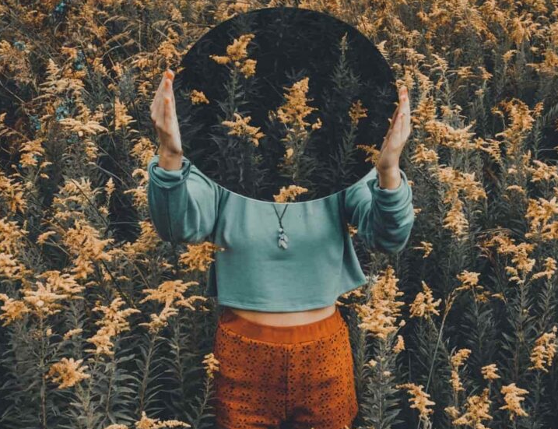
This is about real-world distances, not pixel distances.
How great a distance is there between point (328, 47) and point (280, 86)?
19 centimetres

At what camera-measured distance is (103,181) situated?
398 centimetres

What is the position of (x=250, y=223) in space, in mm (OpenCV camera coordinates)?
(-101, 33, 2255)

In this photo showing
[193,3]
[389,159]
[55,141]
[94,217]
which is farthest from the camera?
[193,3]

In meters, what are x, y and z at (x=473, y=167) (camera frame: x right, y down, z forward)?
(1.21, -0.29, 4.00)

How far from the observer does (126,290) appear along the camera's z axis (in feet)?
9.80

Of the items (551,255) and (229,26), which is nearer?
(229,26)

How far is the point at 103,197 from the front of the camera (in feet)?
13.4

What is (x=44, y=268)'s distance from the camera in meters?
3.08

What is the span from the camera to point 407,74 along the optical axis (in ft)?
12.6

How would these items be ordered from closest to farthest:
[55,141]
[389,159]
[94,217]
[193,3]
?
[389,159] < [94,217] < [55,141] < [193,3]

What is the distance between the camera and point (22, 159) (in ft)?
11.5

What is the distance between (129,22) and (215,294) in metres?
3.00

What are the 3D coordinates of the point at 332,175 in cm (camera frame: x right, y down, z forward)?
(17, -12, 203)

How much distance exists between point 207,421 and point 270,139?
1.41 m

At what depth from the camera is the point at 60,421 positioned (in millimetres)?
2512

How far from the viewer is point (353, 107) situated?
6.52 ft

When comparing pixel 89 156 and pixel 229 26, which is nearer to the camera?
pixel 229 26

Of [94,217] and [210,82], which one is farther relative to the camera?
[94,217]

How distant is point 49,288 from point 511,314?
1.98 meters

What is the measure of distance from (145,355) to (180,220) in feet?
2.01

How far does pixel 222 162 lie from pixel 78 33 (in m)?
2.59

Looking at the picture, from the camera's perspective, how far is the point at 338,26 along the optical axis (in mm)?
2009
